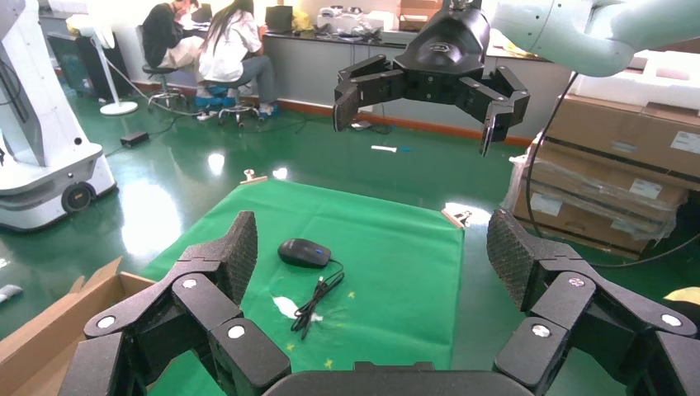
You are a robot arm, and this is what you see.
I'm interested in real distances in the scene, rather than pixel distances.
<question>The spot at pixel (446,308) is how far from the spot at pixel (370,304)?</question>
<answer>approx. 13.7 cm</answer>
<question>Point to the black mouse.</question>
<answer>(303,252)</answer>
